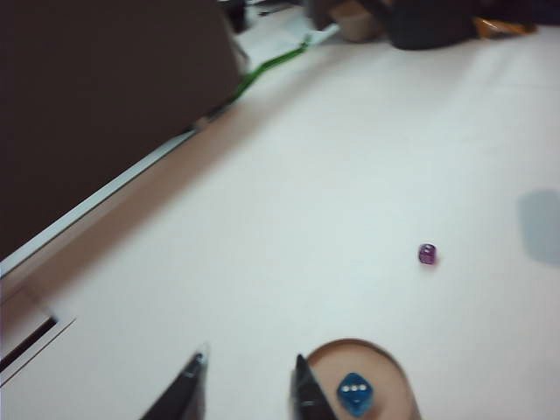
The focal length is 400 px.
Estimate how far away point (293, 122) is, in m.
0.561
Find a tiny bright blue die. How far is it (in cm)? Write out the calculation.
Location: (354, 395)
Edge pixels: (342, 404), (368, 382)
Size in the image = √((368 − 342)² + (404 − 382)²) = 34 px
True size ≈ 1.4 cm
Depth = focal length × true size ÷ size in the image = 400 × 1.4 ÷ 34 = 16.5 cm
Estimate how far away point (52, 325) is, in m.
0.379
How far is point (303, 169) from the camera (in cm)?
46.8
